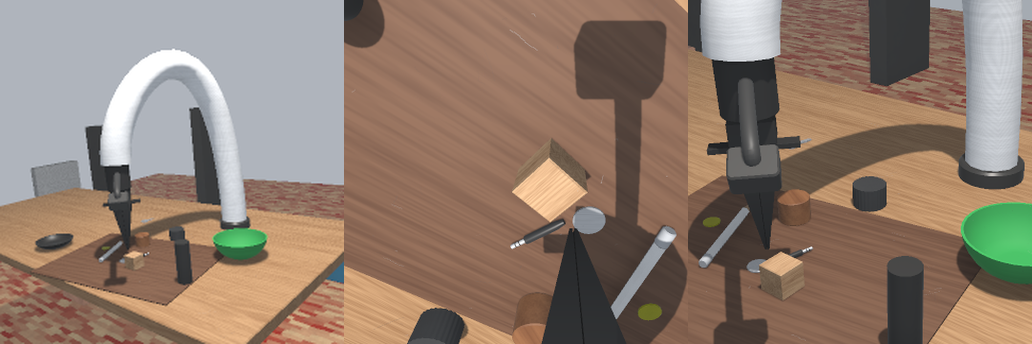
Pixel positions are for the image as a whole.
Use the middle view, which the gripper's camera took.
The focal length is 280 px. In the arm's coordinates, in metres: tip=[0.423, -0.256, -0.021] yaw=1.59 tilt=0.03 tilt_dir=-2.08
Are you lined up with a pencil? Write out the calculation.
Pencil: at (643, 268)
Where the gripper would land: (571, 202)
Error right in the picture ≈ 0.058 m
Error up in the picture ≈ -0.056 m
Picture right, in the arm's axes = (cos(yaw), sin(yaw)) = (cos(1.59), sin(1.59)) = (-0.019, 1.000)
Picture up, in the arm's axes = (-sin(yaw), cos(yaw)) = (-1.000, -0.019)
Move = error right × picture right + error up × picture up = 0.058 × (-0.019, 1.000) + (-0.056) × (-1.000, -0.019) = (0.055, 0.059) m
New position = tip + move = (0.423, -0.256) + (0.055, 0.059) = (0.478, -0.197) m
Distance to move = √(0.055² + 0.059²) = 0.081 m
Lined up (within 0.02 m)? 0.081 ≥ 0.02, so no
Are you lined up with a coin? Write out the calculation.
Coin: at (589, 220)
Where the gripper would land: (571, 202)
Error right in the picture ≈ 0.014 m
Error up in the picture ≈ -0.014 m
Picture right, in the arm's axes = (cos(yaw), sin(yaw)) = (cos(1.59), sin(1.59)) = (-0.019, 1.000)
Picture up, in the arm's axes = (-sin(yaw), cos(yaw)) = (-1.000, -0.019)
Move = error right × picture right + error up × picture up = 0.014 × (-0.019, 1.000) + (-0.014) × (-1.000, -0.019) = (0.014, 0.014) m
New position = tip + move = (0.423, -0.256) + (0.014, 0.014) = (0.437, -0.242) m
Distance to move = √(0.014² + 0.014²) = 0.01980 m
Lined up (within 0.02 m)? 0.01980 < 0.02, so yes
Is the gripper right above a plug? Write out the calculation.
Plug: at (540, 233)
Where the gripper would land: (571, 202)
Error right in the picture ≈ -0.023 m
Error up in the picture ≈ -0.024 m
Picture right, in the arm's axes = (cos(yaw), sin(yaw)) = (cos(1.59), sin(1.59)) = (-0.019, 1.000)
Picture up, in the arm's axes = (-sin(yaw), cos(yaw)) = (-1.000, -0.019)
Move = error right × picture right + error up × picture up = -0.023 × (-0.019, 1.000) + (-0.024) × (-1.000, -0.019) = (0.024, -0.023) m
New position = tip + move = (0.423, -0.256) + (0.024, -0.023) = (0.447, -0.279) m
Distance to move = √(0.024² + (-0.023)²) = 0.033 m
Lined up (within 0.02 m)? 0.033 ≥ 0.02, so no
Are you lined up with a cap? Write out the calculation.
Cap: at (438, 328)
Where the gripper would land: (571, 202)
Error right in the picture ≈ -0.117 m
Error up in the picture ≈ -0.125 m
Picture right, in the arm's axes = (cos(yaw), sin(yaw)) = (cos(1.59), sin(1.59)) = (-0.019, 1.000)
Picture up, in the arm's axes = (-sin(yaw), cos(yaw)) = (-1.000, -0.019)
Move = error right × picture right + error up × picture up = -0.117 × (-0.019, 1.000) + (-0.125) × (-1.000, -0.019) = (0.127, -0.115) m
New position = tip + move = (0.423, -0.256) + (0.127, -0.115) = (0.550, -0.371) m
Distance to move = √(0.127² + (-0.115)²) = 0.171 m
Lined up (within 0.02 m)? 0.171 ≥ 0.02, so no
